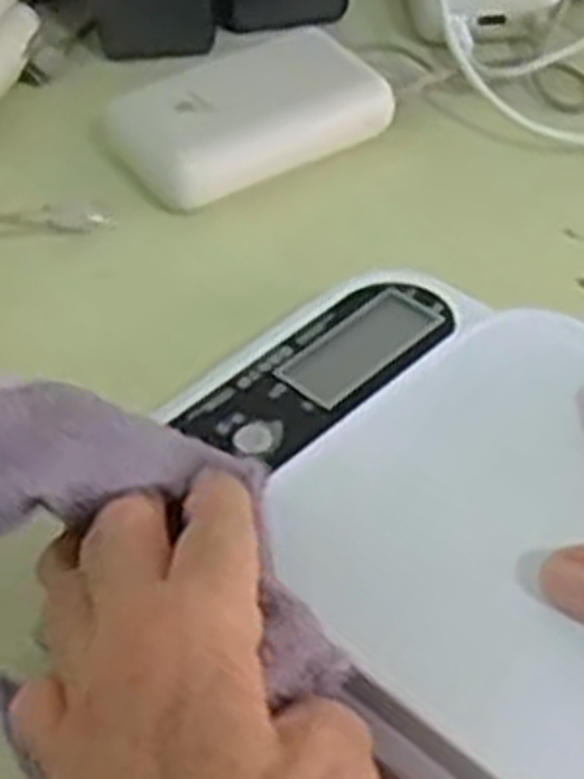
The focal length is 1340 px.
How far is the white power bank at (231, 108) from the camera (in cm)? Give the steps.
Edge pixels: (126, 168), (375, 69)
Physical size ≈ 10.1 cm
Size in pixels = √((375 - 126)² + (168 - 69)²) = 268 px
Distance = focal length · physical size / size in pixels = 1340 · 10.1 / 268 = 50.5 cm
